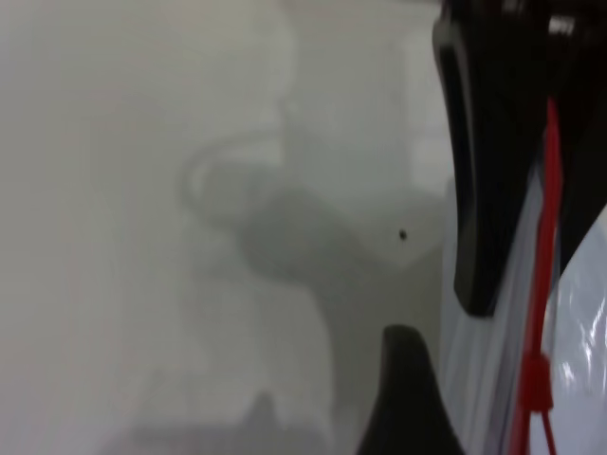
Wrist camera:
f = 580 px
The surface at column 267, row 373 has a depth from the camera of nine inches.
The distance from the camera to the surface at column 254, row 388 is nine inches.
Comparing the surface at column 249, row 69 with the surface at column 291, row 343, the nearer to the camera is the surface at column 291, row 343.
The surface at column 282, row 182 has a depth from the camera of eleven inches.
